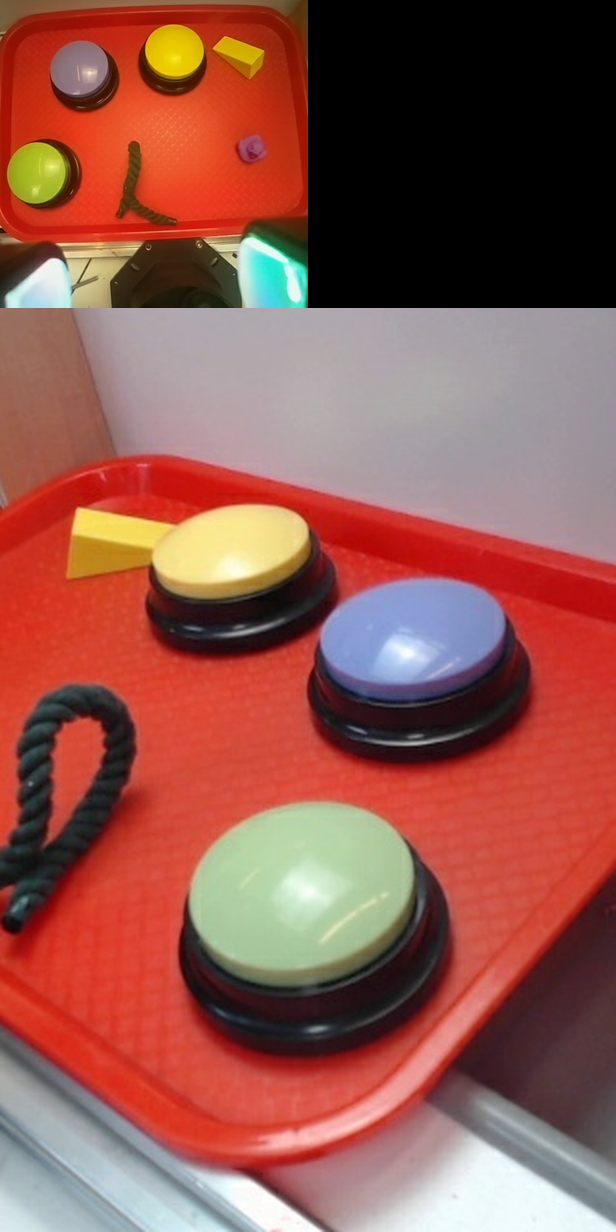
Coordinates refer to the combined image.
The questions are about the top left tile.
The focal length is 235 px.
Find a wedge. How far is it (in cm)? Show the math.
Pixel: (240, 55)
Edges: (222, 37), (260, 68)
Apparent size = sqrt((260 - 222)^2 + (68 - 37)^2) = 49 px
Actual size ≈ 7.1 cm
Depth = focal length * actual size / apparent size = 235 * 7.1 / 49 = 34.1 cm
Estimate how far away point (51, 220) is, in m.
0.311
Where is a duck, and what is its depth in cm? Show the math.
Pixel: (253, 149)
Edges: (247, 136), (255, 161)
Apparent size = sqrt((255 - 247)^2 + (161 - 136)^2) = 26 px
Actual size ≈ 3.6 cm
Depth = focal length * actual size / apparent size = 235 * 3.6 / 26 = 32.5 cm
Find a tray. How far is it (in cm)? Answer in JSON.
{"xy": [190, 219], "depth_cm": 31.3}
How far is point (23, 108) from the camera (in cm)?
32.5
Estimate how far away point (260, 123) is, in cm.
32.9
